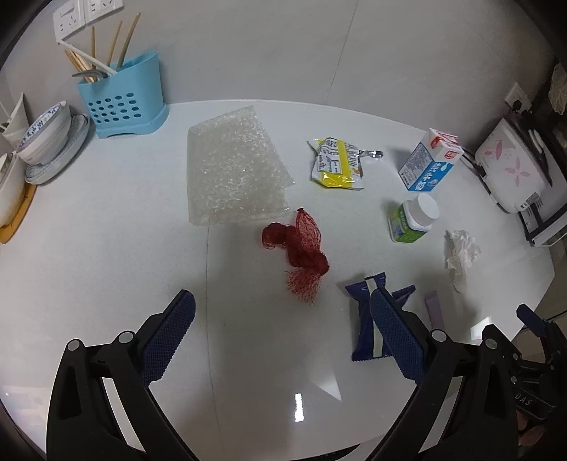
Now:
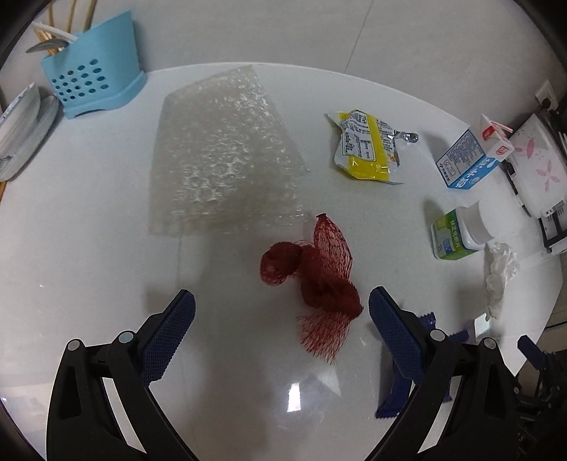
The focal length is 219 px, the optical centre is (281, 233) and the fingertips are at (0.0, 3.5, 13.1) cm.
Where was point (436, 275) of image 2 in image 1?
[394, 253]
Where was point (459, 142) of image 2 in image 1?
[414, 153]
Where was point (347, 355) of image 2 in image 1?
[322, 302]
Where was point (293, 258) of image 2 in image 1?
[282, 233]
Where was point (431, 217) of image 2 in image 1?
[388, 212]
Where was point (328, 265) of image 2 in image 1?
[306, 241]
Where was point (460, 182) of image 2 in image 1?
[418, 185]
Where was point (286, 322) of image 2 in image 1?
[277, 276]
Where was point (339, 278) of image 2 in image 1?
[314, 250]
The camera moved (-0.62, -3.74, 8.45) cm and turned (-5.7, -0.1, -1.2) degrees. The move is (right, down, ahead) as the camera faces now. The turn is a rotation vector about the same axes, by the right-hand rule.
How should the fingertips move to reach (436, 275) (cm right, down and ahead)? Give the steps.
Same point in image 1: (394, 253)
Lens distortion: too large to triangulate
Depth by eye ≈ 17.1 cm
Right of the camera ≈ 15.1 cm
Down from the camera ≈ 4.1 cm
From the fingertips = (right, down, depth) − fingertips = (15.1, 4.1, 17.1) − (0.0, 3.5, 13.1) = (15.1, 0.6, 4.0) cm
Would the fingertips close on that exact spot? no
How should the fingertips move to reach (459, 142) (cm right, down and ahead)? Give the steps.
Same point in image 1: (414, 153)
Lens distortion: too large to triangulate
Depth by eye ≈ 18.4 cm
Right of the camera ≈ 21.9 cm
Down from the camera ≈ -11.2 cm
From the fingertips = (right, down, depth) − fingertips = (21.9, -11.2, 18.4) − (0.0, 3.5, 13.1) = (21.9, -14.7, 5.3) cm
Would the fingertips close on that exact spot? no
